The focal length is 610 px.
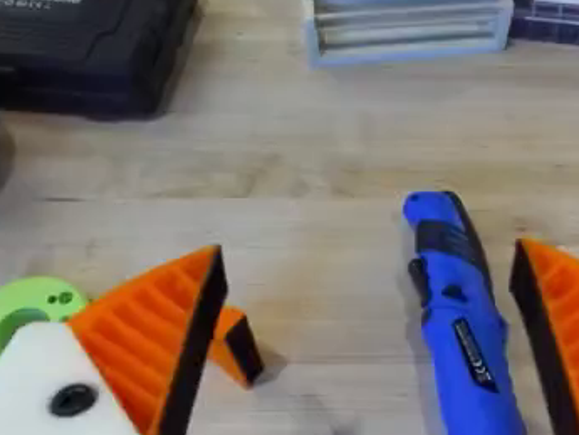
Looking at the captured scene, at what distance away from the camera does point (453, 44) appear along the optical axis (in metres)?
0.554

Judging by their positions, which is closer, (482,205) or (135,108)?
(482,205)

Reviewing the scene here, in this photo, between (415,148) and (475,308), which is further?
(415,148)

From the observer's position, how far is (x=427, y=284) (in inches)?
15.94

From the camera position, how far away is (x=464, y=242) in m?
0.413

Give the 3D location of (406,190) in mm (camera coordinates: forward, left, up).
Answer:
(485, -94, 22)

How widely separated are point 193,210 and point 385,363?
7.58 inches

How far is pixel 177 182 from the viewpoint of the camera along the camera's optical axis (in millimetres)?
510

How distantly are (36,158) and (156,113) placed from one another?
104mm

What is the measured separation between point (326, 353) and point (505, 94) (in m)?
0.286

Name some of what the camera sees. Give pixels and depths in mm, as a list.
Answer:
- screwdriver [464,340]: 368 mm

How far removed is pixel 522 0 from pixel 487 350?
344mm

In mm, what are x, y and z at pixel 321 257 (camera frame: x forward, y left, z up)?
(460, -24, -30)

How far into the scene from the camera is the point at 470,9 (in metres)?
0.531

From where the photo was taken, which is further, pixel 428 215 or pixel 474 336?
pixel 428 215

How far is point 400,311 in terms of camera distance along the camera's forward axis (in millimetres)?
429

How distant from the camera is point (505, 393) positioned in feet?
1.149

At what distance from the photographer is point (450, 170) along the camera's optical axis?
492mm
